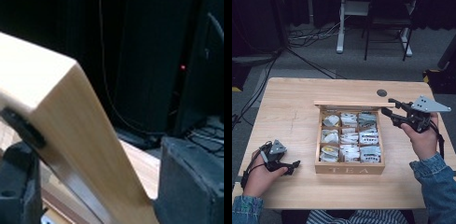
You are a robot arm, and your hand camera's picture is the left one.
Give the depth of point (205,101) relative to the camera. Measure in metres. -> About 2.035 m
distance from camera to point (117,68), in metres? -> About 1.897 m
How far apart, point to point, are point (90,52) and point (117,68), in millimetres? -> About 237 mm
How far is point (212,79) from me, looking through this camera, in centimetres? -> About 196.4 cm
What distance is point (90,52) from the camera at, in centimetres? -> About 170.8 cm
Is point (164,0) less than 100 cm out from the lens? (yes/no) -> No
